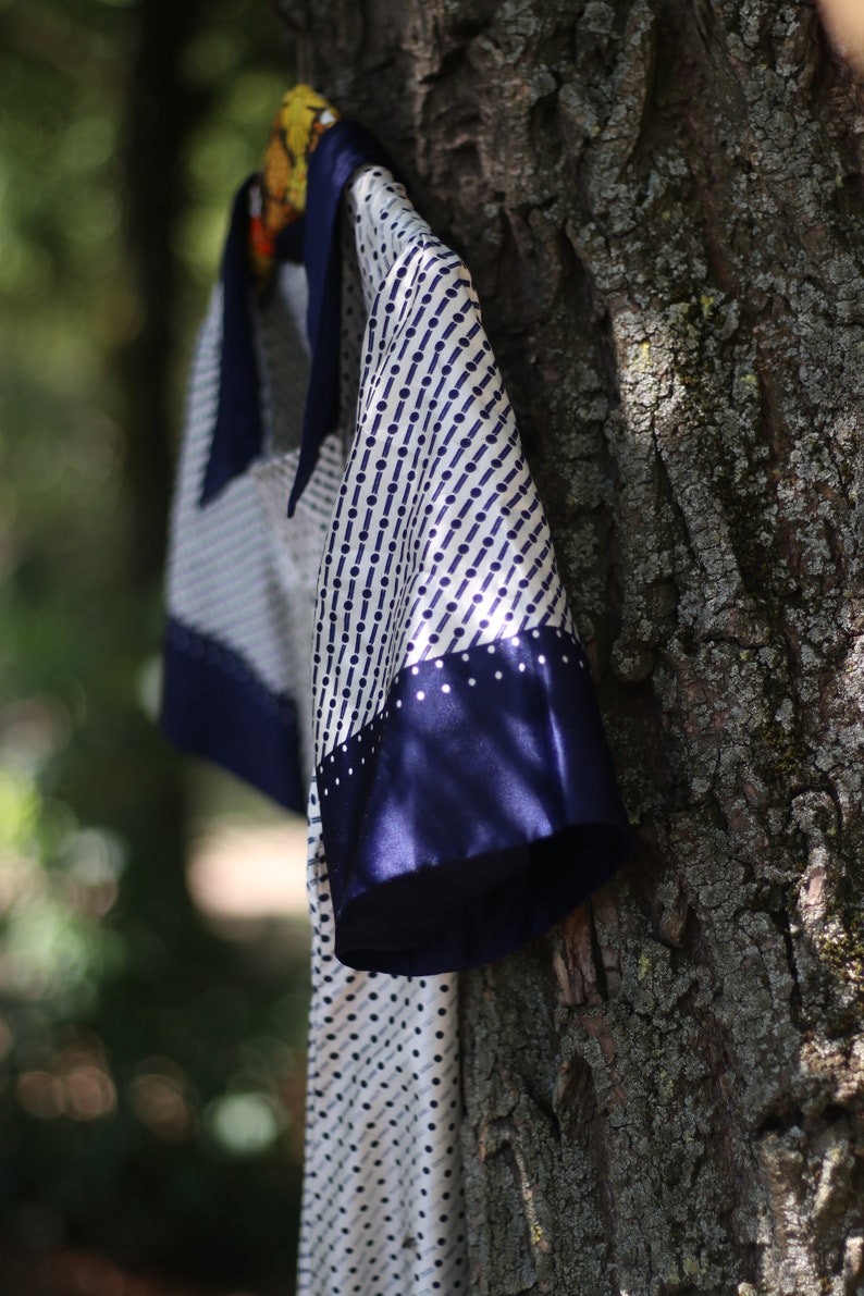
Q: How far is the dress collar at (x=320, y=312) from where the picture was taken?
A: 30.2 inches
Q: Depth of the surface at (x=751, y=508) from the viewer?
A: 28.2 inches
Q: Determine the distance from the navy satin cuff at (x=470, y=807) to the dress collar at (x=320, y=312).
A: 11.0 inches
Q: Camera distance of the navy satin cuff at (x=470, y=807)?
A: 25.9 inches
